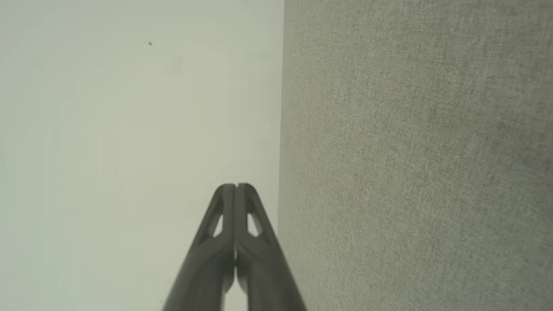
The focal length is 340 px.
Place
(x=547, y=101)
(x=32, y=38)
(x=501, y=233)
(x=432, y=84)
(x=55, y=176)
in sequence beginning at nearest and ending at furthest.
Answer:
(x=547, y=101)
(x=501, y=233)
(x=432, y=84)
(x=32, y=38)
(x=55, y=176)

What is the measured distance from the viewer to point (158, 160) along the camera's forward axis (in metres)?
0.541

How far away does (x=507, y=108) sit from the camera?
0.135m

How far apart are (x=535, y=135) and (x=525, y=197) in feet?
0.079

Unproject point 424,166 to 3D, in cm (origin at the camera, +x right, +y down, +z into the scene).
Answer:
(7.9, 0.6, 18.5)

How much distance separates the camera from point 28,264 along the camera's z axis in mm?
537

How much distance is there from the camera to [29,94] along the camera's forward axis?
1.529 feet

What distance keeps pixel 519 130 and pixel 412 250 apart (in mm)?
96

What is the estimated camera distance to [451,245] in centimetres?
17.2

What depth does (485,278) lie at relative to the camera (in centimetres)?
15.3

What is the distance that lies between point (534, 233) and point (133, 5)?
1.709 feet

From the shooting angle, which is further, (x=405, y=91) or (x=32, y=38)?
(x=32, y=38)

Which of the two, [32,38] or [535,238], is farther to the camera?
[32,38]

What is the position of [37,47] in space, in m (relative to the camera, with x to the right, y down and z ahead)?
(-0.350, -0.160, 0.453)

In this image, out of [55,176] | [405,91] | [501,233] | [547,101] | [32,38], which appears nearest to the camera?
[547,101]

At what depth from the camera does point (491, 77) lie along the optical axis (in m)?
0.141

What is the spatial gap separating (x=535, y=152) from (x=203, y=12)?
1.540 ft

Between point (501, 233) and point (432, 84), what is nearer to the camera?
point (501, 233)

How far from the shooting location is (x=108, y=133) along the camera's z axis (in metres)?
0.508

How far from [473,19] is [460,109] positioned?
3.9cm

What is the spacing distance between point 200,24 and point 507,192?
46.4 cm

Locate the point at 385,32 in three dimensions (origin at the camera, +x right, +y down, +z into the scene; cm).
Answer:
(6.6, -7.5, 20.8)

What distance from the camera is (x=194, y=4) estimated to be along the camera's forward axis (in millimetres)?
486
